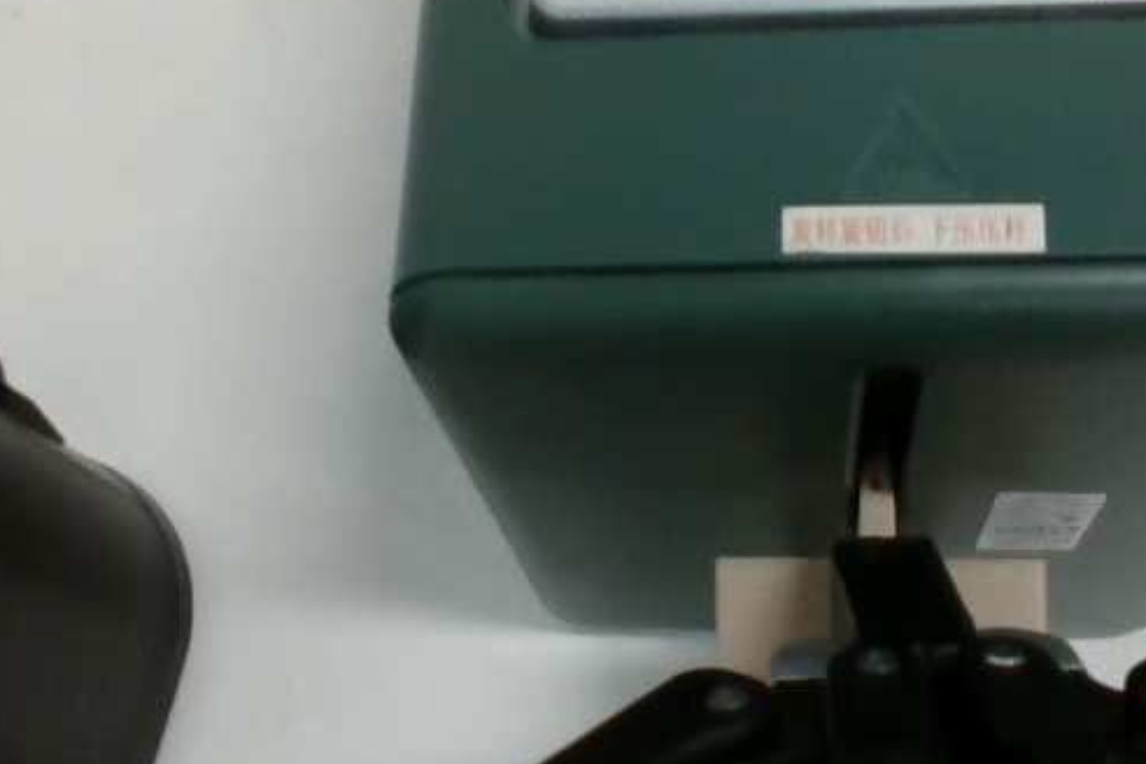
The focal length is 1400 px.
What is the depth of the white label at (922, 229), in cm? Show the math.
True span ≈ 3.0 cm
Edges: (781, 229), (1044, 229)
Apparent span = 1044 − 781 = 263 px
Distance from the camera = focal length × true span / apparent span = 1400 × 3.0 / 263 = 16.0 cm
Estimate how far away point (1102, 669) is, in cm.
29.8
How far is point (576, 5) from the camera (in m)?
0.179
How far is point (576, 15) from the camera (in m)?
0.178
